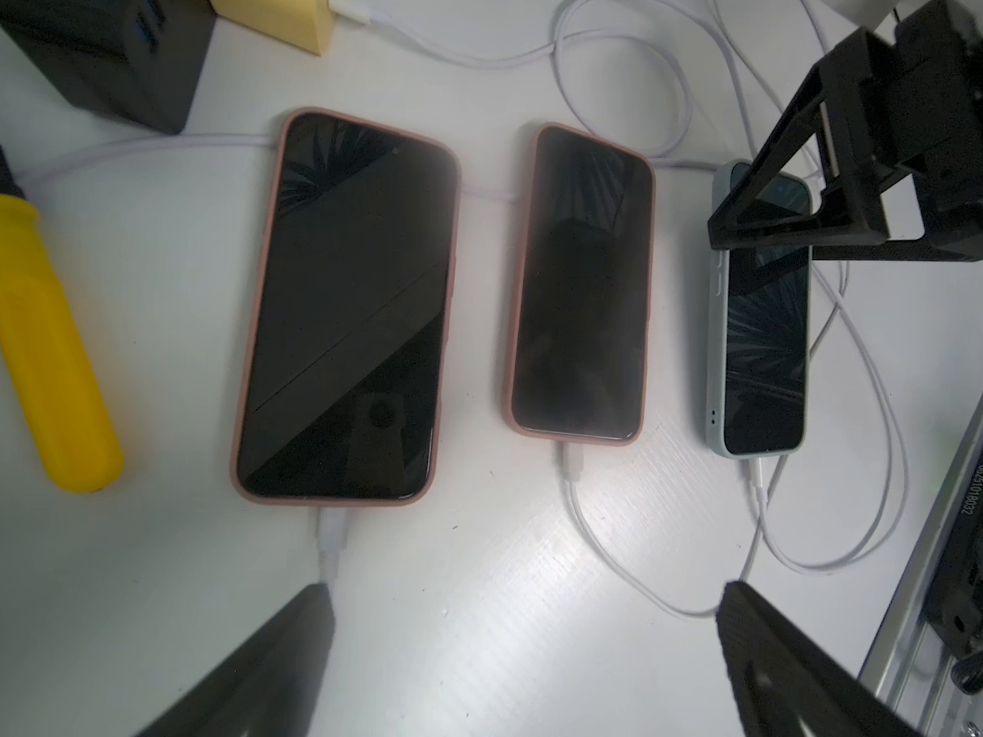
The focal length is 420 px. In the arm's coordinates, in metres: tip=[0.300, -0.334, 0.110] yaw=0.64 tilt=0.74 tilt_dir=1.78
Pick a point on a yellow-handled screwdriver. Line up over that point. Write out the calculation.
Yellow-handled screwdriver: pixel (39, 379)
Going straight down, the gripper lands at: (448, 527)
Error right in the image ≈ -0.132 m
Error up in the image ≈ 0.052 m
Image right, in the arm's axes = (cos(yaw), sin(yaw)) = (cos(0.64), sin(0.64)) = (0.802, 0.597)
Image up, in the arm's axes = (-sin(yaw), cos(yaw)) = (-0.597, 0.802)
Move = error right × image right + error up × image up = -0.132 × (0.802, 0.597) + 0.052 × (-0.597, 0.802) = (-0.137, -0.037) m
Target = tip + move = (0.300, -0.334) + (-0.137, -0.037) = (0.163, -0.371) m
Distance to move = √((-0.137)² + (-0.037)²) = 0.142 m
Lined up before moving (within 0.02 m)? 0.142 ≥ 0.02, so no
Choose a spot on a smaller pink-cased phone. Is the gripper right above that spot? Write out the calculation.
Smaller pink-cased phone: pixel (576, 358)
Going straight down, the gripper lands at: (448, 527)
Error right in the image ≈ 0.058 m
Error up in the image ≈ 0.070 m
Image right, in the arm's axes = (cos(yaw), sin(yaw)) = (cos(0.64), sin(0.64)) = (0.802, 0.597)
Image up, in the arm's axes = (-sin(yaw), cos(yaw)) = (-0.597, 0.802)
Move = error right × image right + error up × image up = 0.058 × (0.802, 0.597) + 0.070 × (-0.597, 0.802) = (0.005, 0.091) m
Target = tip + move = (0.300, -0.334) + (0.005, 0.091) = (0.305, -0.243) m
Distance to move = √(0.005² + 0.091²) = 0.091 m
Lined up (within 0.02 m)? 0.091 ≥ 0.02, so no
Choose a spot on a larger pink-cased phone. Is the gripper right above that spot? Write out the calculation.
Larger pink-cased phone: pixel (308, 110)
Going straight down, the gripper lands at: (448, 527)
Error right in the image ≈ -0.065 m
Error up in the image ≈ 0.159 m
Image right, in the arm's axes = (cos(yaw), sin(yaw)) = (cos(0.64), sin(0.64)) = (0.802, 0.597)
Image up, in the arm's axes = (-sin(yaw), cos(yaw)) = (-0.597, 0.802)
Move = error right × image right + error up × image up = -0.065 × (0.802, 0.597) + 0.159 × (-0.597, 0.802) = (-0.147, 0.089) m
Target = tip + move = (0.300, -0.334) + (-0.147, 0.089) = (0.153, -0.245) m
Distance to move = √((-0.147)² + 0.089²) = 0.172 m
Lined up (within 0.02 m)? 0.172 ≥ 0.02, so no
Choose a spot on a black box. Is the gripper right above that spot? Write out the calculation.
Black box: pixel (118, 48)
Going straight down, the gripper lands at: (448, 527)
Error right in the image ≈ -0.113 m
Error up in the image ≈ 0.144 m
Image right, in the arm's axes = (cos(yaw), sin(yaw)) = (cos(0.64), sin(0.64)) = (0.802, 0.597)
Image up, in the arm's axes = (-sin(yaw), cos(yaw)) = (-0.597, 0.802)
Move = error right × image right + error up × image up = -0.113 × (0.802, 0.597) + 0.144 × (-0.597, 0.802) = (-0.177, 0.048) m
Target = tip + move = (0.300, -0.334) + (-0.177, 0.048) = (0.123, -0.286) m
Distance to move = √((-0.177)² + 0.048²) = 0.183 m
Lined up (within 0.02 m)? 0.183 ≥ 0.02, so no
